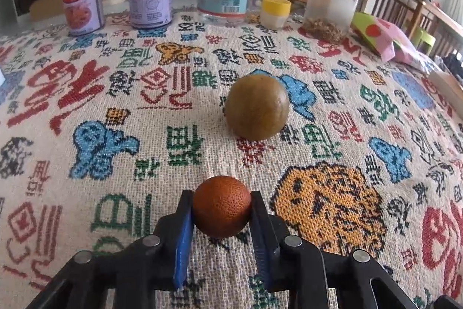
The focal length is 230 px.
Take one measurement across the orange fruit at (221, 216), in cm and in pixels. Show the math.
True size ≈ 3.2 cm
Edges: (221, 175), (221, 239)
Size in pixels = 239 - 175 = 64 px
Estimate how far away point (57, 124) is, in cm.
16.8
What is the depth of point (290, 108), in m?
0.20
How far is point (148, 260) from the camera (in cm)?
6.4
